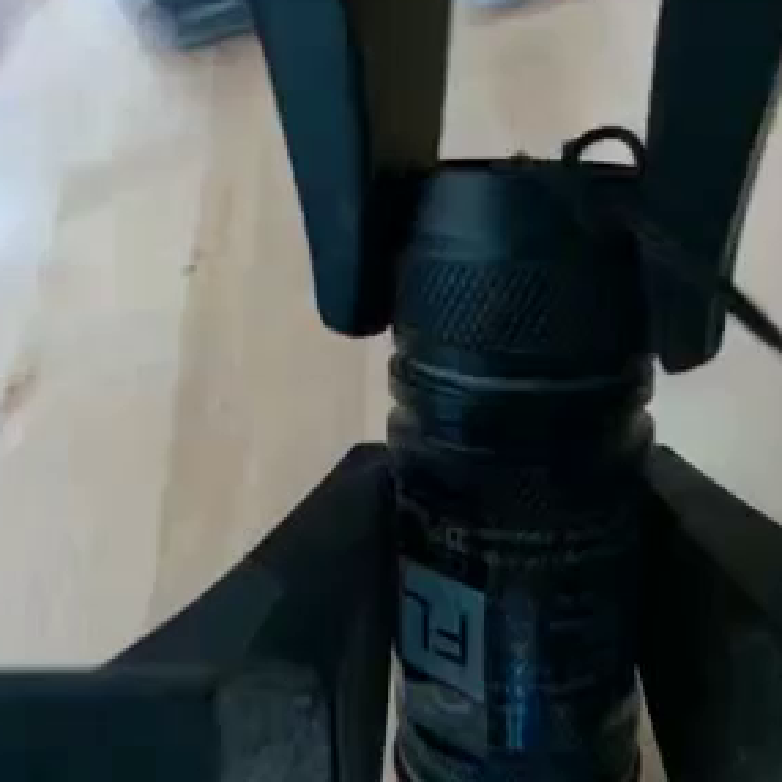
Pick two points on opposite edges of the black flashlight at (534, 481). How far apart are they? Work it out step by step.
Real size ≈ 2.5 cm
Edge pixels: (392, 481), (646, 481)
Size in the image = 646 − 392 = 254 px
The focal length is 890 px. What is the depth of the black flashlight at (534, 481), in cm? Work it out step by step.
Depth = focal length × real size / size in the image = 890 × 2.5 / 254 = 8.8 cm
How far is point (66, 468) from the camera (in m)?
0.203
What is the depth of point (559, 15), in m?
0.301
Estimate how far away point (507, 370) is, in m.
0.081
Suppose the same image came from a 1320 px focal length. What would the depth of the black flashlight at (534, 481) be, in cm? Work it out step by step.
Depth = focal length × real size / size in the image = 1320 × 2.5 / 254 = 13.0 cm
